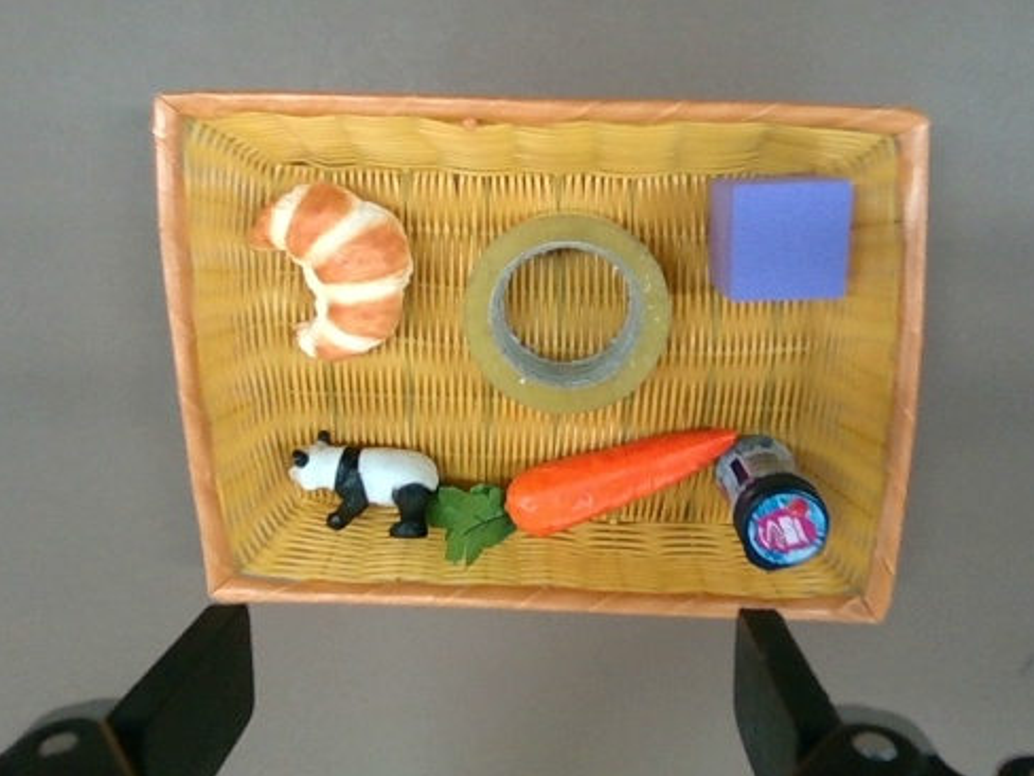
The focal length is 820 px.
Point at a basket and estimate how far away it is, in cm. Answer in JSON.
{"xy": [814, 374], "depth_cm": 49.6}
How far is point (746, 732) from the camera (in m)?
0.14
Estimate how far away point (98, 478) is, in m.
0.53
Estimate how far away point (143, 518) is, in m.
0.54
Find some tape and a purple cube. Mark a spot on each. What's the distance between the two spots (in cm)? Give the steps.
Tape: pixel (583, 384), depth ≈ 45.8 cm
Purple cube: pixel (776, 230), depth ≈ 41.9 cm
Gap in the image plane ≈ 12.6 cm
Depth gap = 45.8 − 41.9 = 3.9 cm
Straight-line distance = √(gap in the image plane² + depth gap²) = √(12.6² + 3.9²) = 13.2 cm
